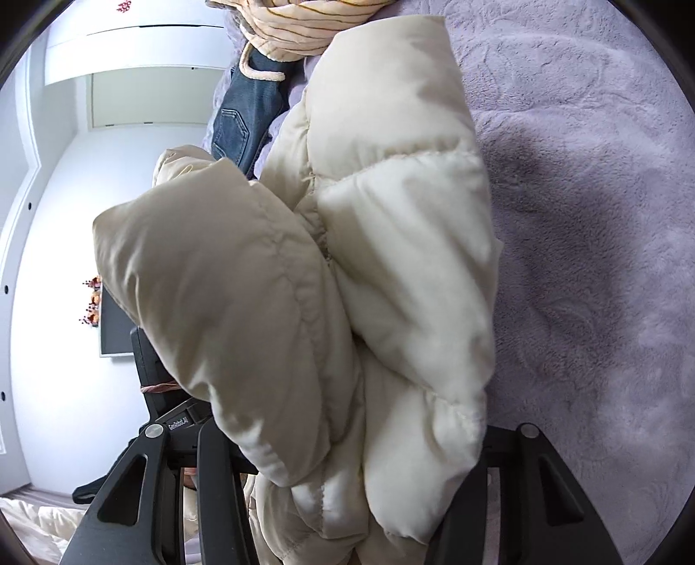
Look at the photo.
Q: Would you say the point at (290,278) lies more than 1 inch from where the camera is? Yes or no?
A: Yes
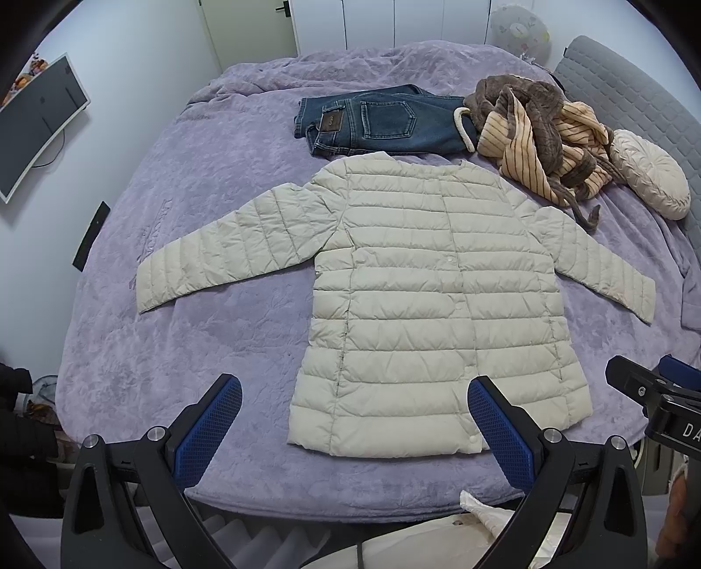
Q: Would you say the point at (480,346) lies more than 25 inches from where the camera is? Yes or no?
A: No
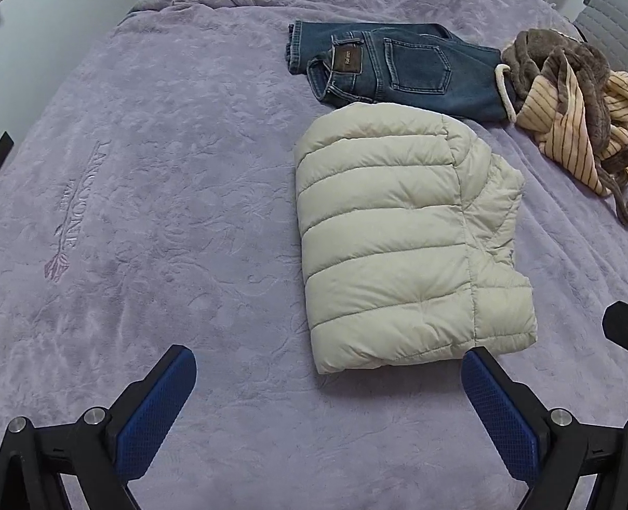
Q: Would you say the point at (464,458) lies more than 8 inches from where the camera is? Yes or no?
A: Yes
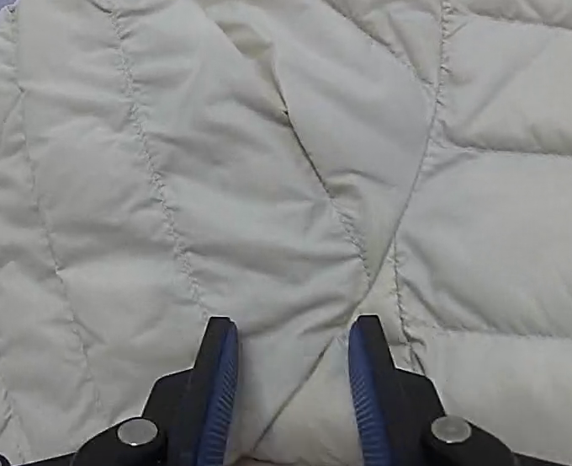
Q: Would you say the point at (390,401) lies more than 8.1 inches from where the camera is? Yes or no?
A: No
